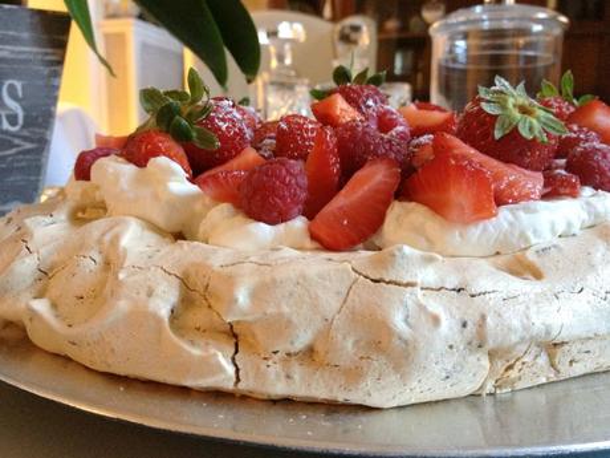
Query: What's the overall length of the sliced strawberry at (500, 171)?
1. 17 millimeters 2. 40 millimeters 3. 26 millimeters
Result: 2.
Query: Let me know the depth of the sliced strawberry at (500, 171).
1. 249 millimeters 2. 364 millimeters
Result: 2.
